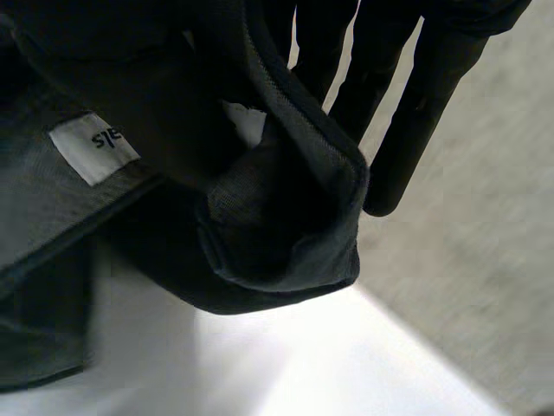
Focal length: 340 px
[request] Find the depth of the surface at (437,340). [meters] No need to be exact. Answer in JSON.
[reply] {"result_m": 0.56}
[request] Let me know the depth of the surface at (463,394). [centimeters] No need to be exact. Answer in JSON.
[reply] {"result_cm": 48}
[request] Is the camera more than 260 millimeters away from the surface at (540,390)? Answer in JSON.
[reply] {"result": true}
